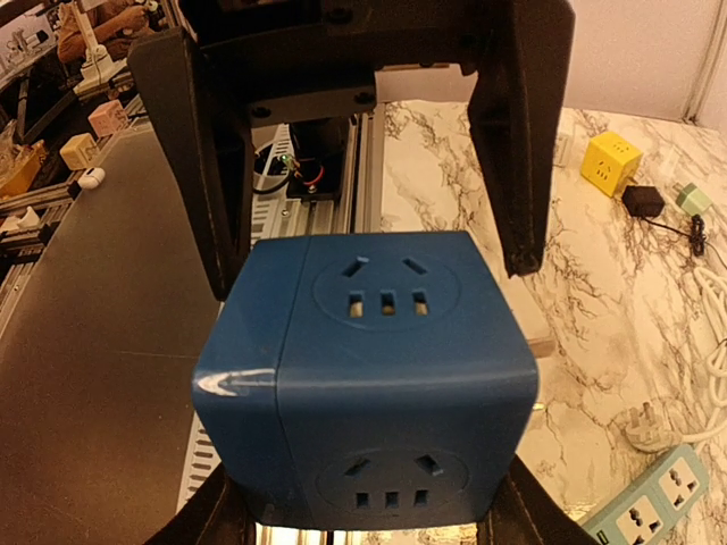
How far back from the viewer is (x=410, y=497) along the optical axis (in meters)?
0.07

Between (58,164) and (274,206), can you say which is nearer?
(274,206)

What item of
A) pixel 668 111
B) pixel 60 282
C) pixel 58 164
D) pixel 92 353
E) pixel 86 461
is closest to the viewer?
pixel 86 461

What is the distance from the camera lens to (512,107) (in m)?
0.09

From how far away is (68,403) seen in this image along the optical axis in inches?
13.27

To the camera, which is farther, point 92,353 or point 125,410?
point 92,353

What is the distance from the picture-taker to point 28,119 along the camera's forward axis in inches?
93.81

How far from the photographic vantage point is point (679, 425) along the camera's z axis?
25.4cm

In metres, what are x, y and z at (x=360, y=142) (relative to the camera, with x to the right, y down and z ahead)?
(0.009, -0.185, 0.551)

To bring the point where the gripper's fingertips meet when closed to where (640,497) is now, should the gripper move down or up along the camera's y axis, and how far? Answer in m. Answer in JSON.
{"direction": "down", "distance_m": 0.120}

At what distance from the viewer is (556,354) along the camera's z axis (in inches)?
12.61

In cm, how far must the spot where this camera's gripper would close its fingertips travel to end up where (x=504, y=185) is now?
9.1

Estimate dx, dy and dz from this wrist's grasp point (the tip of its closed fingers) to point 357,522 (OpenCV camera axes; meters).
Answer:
(0.000, 0.005, -0.018)

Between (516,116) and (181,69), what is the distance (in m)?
0.09

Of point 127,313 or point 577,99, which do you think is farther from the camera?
point 577,99

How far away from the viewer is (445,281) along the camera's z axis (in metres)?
0.08

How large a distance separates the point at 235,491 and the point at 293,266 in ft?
0.17

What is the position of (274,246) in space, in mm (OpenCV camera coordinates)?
(-20, -6, 97)

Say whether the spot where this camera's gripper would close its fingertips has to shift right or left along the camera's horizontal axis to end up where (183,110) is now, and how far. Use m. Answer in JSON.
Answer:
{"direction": "left", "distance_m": 0.045}

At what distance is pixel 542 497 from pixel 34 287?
0.65 m

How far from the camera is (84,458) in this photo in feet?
0.98

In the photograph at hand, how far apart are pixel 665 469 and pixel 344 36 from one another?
353 mm

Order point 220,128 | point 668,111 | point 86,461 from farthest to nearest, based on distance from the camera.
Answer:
point 668,111 > point 86,461 > point 220,128

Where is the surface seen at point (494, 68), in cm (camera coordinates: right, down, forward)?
(4.1, -5.8, 9.9)

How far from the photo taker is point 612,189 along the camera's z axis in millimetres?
420

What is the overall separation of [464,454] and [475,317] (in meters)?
0.03

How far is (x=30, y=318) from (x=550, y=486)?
64.4 centimetres
